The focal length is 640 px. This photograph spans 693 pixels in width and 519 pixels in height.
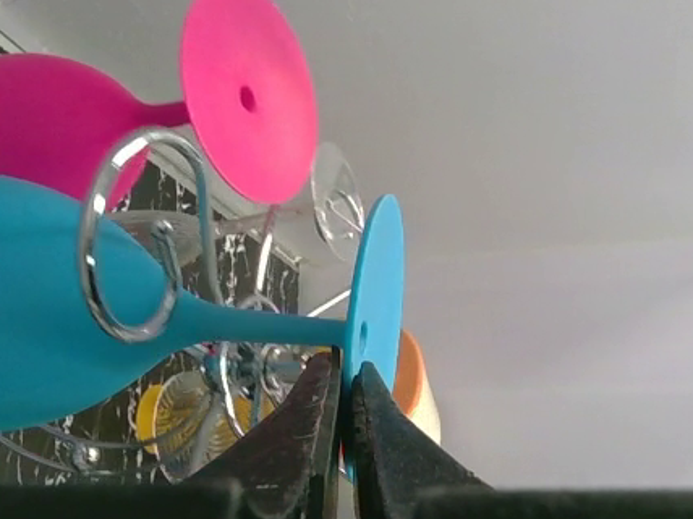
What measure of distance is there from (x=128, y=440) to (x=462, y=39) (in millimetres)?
522

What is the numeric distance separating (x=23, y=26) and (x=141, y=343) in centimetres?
54.0

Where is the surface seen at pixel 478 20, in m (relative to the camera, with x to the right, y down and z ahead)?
(0.120, -0.218, 0.579)

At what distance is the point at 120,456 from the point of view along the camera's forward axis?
63.9cm

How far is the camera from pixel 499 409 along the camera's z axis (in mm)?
1015

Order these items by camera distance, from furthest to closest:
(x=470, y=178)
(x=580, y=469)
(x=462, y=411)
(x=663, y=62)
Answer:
1. (x=462, y=411)
2. (x=580, y=469)
3. (x=470, y=178)
4. (x=663, y=62)

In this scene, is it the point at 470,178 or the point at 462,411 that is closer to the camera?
the point at 470,178

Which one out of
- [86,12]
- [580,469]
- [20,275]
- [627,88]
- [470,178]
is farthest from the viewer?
[580,469]

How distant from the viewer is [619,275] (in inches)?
40.19

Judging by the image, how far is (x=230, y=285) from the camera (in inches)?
35.33

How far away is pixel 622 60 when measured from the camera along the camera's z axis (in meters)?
0.628

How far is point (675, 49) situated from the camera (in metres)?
0.609

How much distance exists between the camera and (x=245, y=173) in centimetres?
21.4

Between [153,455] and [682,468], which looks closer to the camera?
[153,455]

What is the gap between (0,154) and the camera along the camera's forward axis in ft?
0.792

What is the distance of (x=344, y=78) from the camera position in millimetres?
662

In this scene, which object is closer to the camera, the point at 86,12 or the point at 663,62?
the point at 86,12

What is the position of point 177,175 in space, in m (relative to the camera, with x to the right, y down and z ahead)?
(-0.211, -0.105, 0.798)

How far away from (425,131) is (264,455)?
0.705 m

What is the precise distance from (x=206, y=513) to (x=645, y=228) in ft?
3.552

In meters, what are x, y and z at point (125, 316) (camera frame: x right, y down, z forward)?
(-0.047, 0.012, 0.136)

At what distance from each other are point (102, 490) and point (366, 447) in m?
0.058

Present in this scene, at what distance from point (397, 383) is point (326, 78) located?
40.9cm
